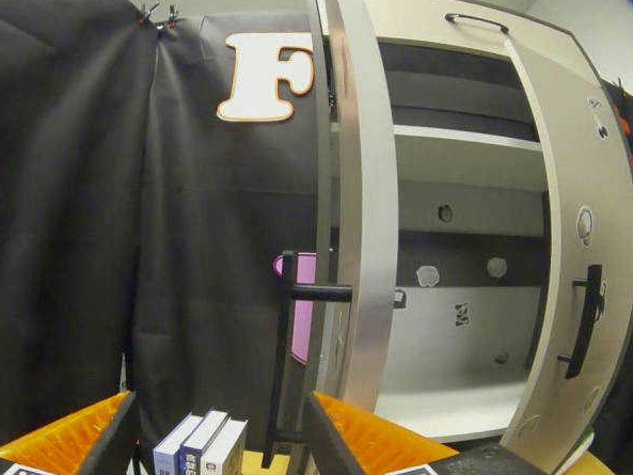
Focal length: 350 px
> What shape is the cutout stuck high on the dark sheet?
It's shaped like a capital letter F with serifs.
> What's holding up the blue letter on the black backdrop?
The letter is white with an orange edge, not blue, and whatever holds it up isn't visible.
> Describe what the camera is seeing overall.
A wide-angle view of a tall pale cabinet with its doors open, next to a hanging black sheet used as a backdrop. The shelves look mostly empty, with a few small stickers or patches on the cabinet's surfaces. Orange gripper fingers show at the bottom edge, near a few upright books or boxes.
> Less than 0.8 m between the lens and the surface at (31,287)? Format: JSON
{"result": true}
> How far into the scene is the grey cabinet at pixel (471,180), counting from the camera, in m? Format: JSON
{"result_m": 0.616}
